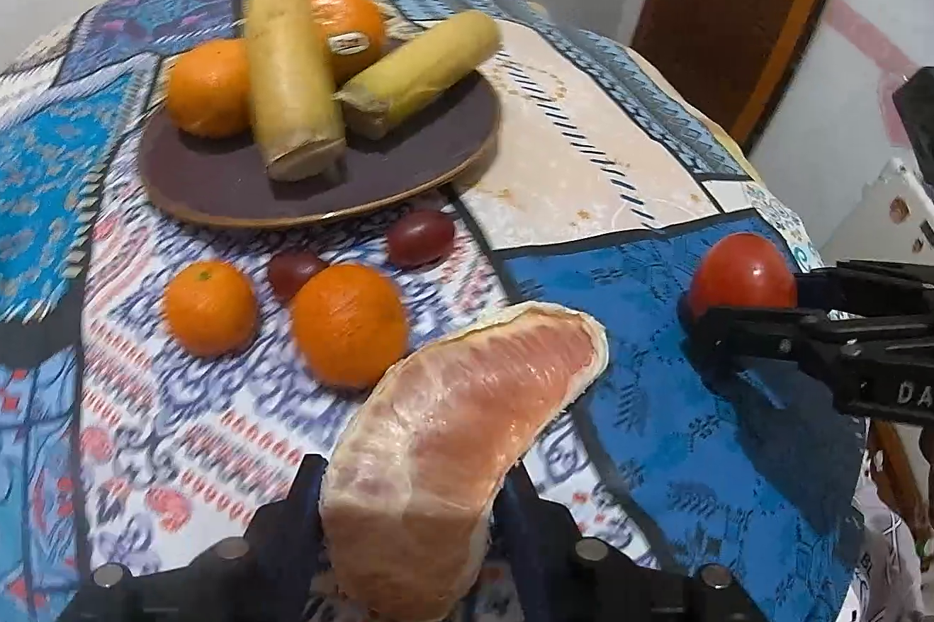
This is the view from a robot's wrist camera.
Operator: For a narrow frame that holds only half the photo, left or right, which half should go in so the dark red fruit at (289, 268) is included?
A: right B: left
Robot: B
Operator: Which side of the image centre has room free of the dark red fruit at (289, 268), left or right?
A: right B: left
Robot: A
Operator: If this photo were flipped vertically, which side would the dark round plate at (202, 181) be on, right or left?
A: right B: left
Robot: B
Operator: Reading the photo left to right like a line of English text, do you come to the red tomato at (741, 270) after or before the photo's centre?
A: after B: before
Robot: A
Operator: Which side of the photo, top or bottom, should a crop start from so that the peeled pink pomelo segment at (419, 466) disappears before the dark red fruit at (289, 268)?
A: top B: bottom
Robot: B
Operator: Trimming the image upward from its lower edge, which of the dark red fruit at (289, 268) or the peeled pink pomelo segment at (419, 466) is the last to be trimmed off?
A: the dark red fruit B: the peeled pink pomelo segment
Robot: A
